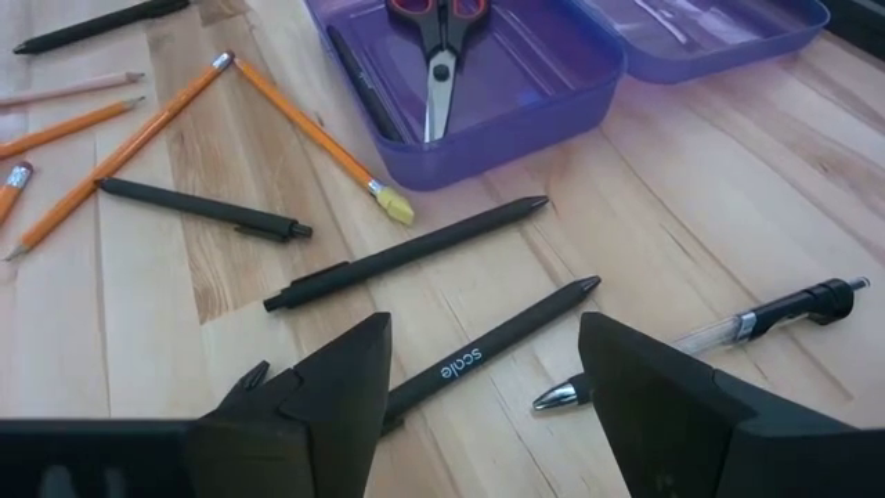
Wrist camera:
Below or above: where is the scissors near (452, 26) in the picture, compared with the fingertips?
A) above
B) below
A

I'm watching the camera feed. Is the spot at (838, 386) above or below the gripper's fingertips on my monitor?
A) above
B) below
B

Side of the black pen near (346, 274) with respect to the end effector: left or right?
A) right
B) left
B

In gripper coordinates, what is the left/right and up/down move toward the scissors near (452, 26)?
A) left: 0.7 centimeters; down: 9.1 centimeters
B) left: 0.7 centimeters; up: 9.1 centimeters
B

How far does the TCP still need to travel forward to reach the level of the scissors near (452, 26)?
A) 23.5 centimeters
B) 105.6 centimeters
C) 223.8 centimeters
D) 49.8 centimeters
A

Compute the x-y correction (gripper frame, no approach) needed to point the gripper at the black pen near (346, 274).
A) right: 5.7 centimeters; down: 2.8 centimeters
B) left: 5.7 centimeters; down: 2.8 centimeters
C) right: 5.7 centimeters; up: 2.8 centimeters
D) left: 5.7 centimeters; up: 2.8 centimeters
B

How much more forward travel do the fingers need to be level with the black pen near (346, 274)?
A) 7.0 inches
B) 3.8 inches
B

